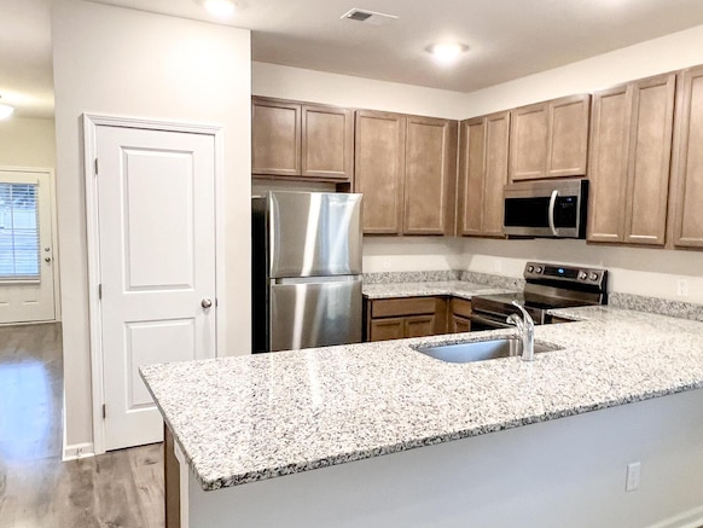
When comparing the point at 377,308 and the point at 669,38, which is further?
the point at 377,308

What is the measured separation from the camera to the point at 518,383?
1891mm

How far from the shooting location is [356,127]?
4.37m

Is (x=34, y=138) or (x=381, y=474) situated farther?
(x=34, y=138)

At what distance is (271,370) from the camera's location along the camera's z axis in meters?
2.05

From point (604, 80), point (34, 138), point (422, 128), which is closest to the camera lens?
point (604, 80)

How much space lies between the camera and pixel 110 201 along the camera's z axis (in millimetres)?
3210

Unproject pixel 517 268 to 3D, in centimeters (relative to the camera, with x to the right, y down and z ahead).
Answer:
(141, 4, 462)

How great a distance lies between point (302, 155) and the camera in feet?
13.7

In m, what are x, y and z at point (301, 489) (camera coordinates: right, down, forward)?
(-0.15, 0.68, 1.64)

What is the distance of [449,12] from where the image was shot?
3.08m

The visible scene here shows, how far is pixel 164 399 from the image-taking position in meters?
1.72

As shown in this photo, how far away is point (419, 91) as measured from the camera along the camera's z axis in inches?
191

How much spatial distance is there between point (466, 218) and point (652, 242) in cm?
173

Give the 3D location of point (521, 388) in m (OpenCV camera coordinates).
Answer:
(0.58, 0.42, 1.84)

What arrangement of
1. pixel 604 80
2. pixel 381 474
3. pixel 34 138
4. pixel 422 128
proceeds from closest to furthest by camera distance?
1. pixel 381 474
2. pixel 604 80
3. pixel 422 128
4. pixel 34 138

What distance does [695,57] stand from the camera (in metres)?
3.22

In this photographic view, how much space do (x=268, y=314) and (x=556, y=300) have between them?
2075mm

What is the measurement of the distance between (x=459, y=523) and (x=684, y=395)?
125cm

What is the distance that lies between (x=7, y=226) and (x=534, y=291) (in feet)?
21.1

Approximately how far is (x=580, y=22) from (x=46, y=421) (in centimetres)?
428

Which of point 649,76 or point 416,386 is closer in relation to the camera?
point 416,386

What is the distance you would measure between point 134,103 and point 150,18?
500mm
